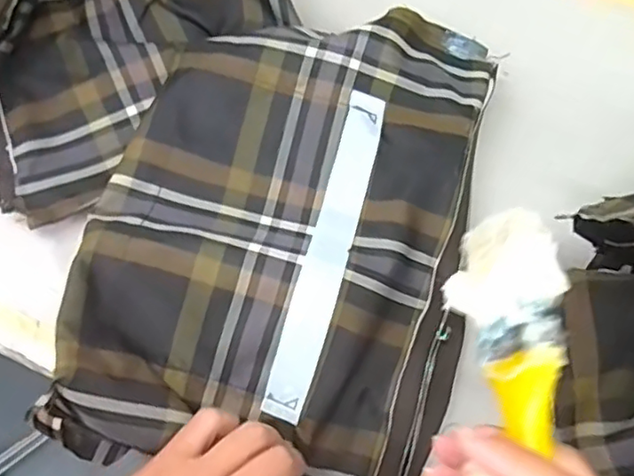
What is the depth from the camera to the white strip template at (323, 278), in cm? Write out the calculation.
Opposite edges: (374, 97), (278, 418)
Physical span across the line of sight ≈ 19.9 cm
Span in pixels = √((374 − 278)² + (418 − 97)²) = 335 px
Focal length ≈ 620 px
Depth = focal length × physical span ÷ span in pixels = 620 × 19.9 ÷ 335 = 36.8 cm
